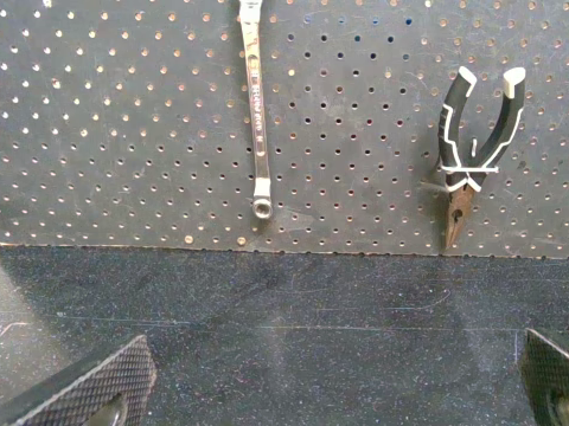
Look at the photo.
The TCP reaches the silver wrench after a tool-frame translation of 72mm left, 41mm up and 237mm forward.
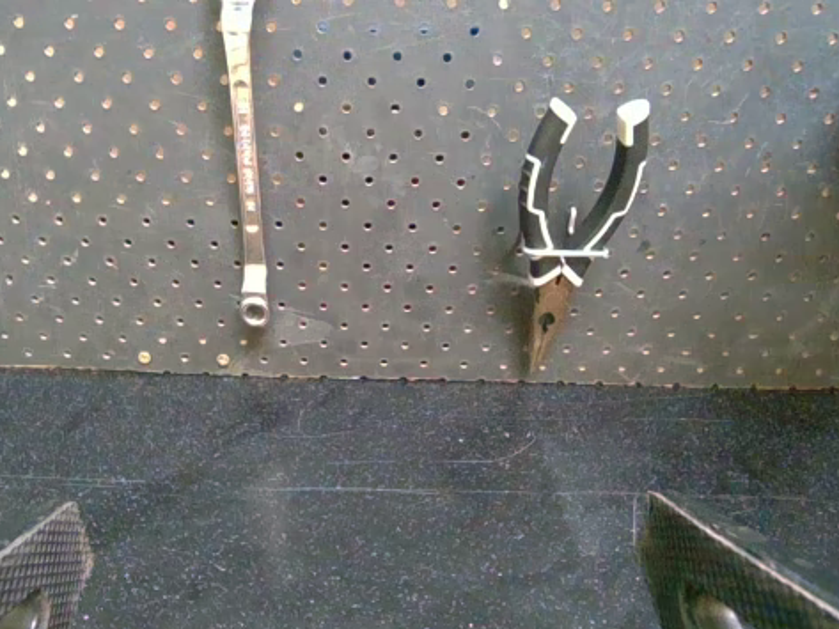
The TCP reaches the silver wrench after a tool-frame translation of 68mm left, 77mm up and 232mm forward.
